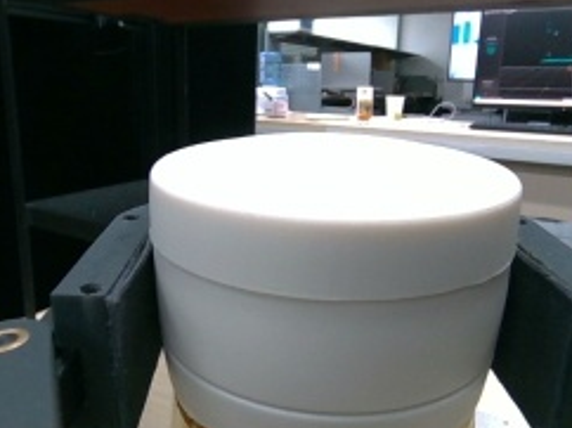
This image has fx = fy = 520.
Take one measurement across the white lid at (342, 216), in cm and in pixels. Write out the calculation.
Real size ≈ 5.3 cm
Edges: (152, 216), (516, 216)
Size in pixels = 516 − 152 = 364 px
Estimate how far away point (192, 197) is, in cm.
7.0
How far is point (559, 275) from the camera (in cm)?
7.7
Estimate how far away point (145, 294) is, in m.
0.084
